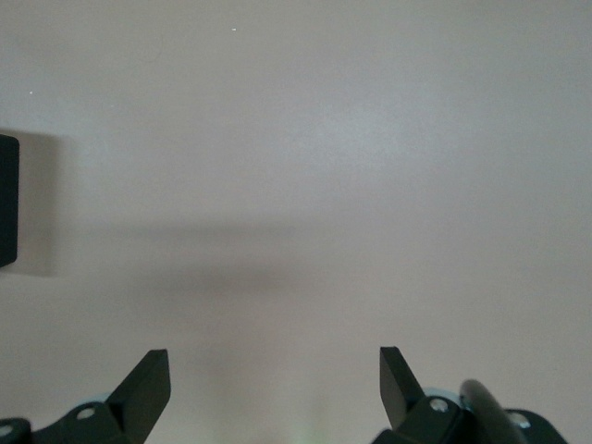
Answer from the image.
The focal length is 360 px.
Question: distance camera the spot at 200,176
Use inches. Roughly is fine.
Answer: 24

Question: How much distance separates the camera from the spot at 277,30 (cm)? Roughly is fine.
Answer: 58

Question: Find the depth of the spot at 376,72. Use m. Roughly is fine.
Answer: 0.59

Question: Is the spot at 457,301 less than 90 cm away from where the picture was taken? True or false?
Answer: true

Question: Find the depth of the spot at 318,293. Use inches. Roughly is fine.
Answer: 25

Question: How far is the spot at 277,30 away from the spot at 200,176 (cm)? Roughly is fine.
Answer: 27

